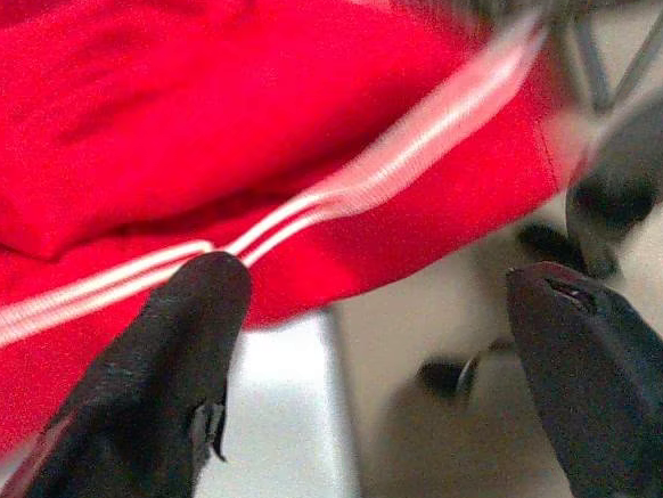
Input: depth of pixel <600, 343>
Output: ~6.8 cm
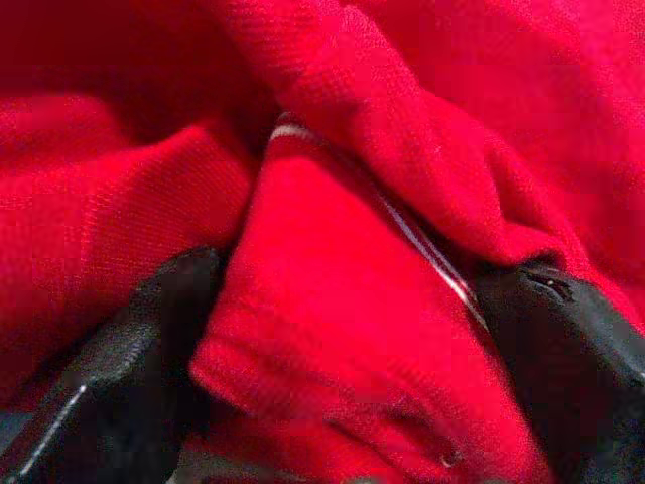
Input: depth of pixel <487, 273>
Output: ~9.0 cm
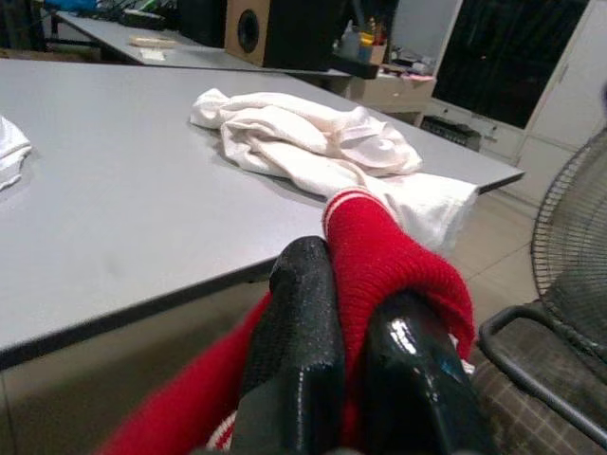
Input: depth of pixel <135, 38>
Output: ~114.8 cm
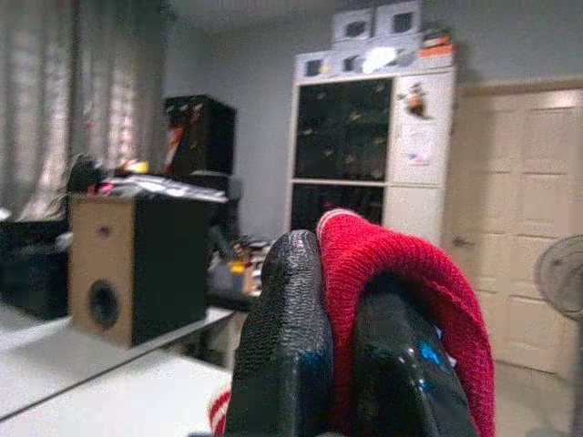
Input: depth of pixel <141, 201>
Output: ~89.6 cm
